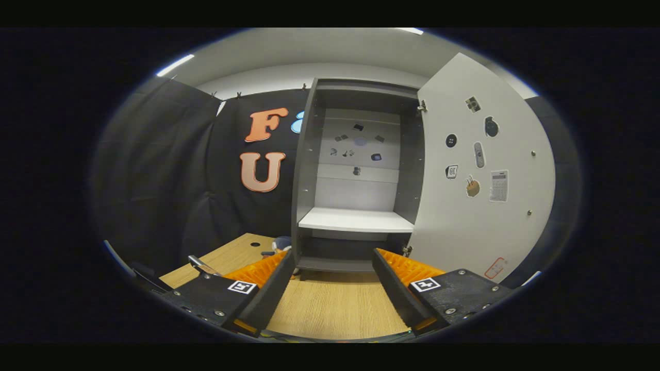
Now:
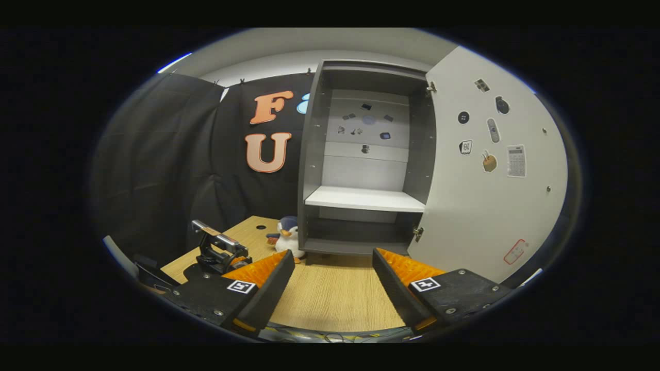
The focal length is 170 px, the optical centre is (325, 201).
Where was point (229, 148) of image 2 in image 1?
[224, 165]
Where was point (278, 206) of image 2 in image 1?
[272, 225]
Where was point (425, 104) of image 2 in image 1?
[416, 124]
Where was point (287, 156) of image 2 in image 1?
[281, 176]
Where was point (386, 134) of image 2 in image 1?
[378, 155]
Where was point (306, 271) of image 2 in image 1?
[300, 286]
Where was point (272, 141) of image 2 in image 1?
[266, 160]
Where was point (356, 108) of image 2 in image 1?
[348, 129]
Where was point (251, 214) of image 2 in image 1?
[246, 231]
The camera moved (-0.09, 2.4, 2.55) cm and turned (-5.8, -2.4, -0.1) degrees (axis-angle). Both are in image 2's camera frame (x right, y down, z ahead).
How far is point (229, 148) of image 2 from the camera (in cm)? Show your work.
Same point in image 1: (224, 165)
Lens distortion: too large to triangulate
Depth by eye: about 93.2 cm
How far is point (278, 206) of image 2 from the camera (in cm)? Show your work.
Same point in image 1: (272, 225)
Lens distortion: small
With the camera's turn undone = (272, 225) rotated by (5.8, 2.4, 0.1) degrees = (280, 207)
Disparity in x = 280 - 278 = 2 px, too small to triangulate
Depth by eye: about 106.6 cm
